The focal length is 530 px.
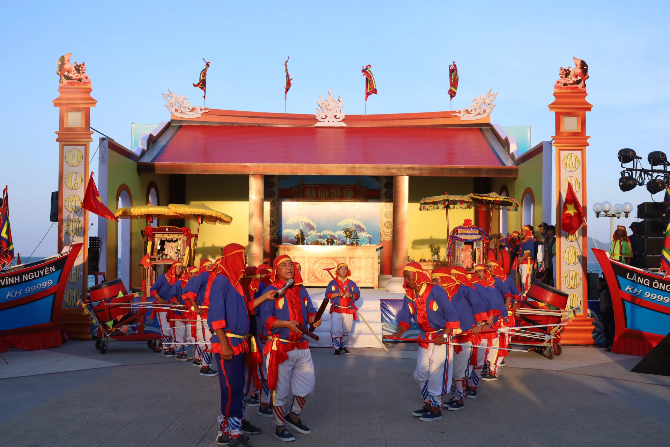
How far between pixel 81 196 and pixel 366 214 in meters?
8.90

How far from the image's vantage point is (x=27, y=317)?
10.0 metres

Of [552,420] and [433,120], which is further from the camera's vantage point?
[433,120]

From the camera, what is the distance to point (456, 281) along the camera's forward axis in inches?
266

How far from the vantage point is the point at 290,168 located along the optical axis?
1428 centimetres

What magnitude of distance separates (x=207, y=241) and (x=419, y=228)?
6.99 m

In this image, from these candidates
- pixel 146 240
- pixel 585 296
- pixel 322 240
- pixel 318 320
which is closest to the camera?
pixel 318 320

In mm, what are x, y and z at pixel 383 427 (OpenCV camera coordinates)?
(508, 2131, 5559)

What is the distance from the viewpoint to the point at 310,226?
17.5 m

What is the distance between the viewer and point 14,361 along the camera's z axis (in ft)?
29.7

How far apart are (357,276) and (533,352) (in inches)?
246

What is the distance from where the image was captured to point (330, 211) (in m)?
17.5

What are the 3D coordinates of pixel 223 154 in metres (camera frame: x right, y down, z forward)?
(-3.13, -1.93, 14.95)

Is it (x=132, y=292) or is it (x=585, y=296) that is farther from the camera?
(x=132, y=292)

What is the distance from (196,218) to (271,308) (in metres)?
8.37

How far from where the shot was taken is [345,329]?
1005 centimetres

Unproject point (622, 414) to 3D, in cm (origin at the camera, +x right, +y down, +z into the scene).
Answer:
(325, 216, 603)

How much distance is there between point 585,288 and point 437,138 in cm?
690

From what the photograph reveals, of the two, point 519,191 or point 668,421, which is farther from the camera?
point 519,191

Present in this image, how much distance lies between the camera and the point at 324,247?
15484 mm

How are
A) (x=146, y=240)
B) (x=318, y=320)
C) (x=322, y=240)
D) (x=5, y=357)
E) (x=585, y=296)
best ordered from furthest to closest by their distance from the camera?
(x=322, y=240) → (x=146, y=240) → (x=585, y=296) → (x=5, y=357) → (x=318, y=320)

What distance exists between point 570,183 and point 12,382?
35.1 ft

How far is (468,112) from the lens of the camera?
16.8 metres
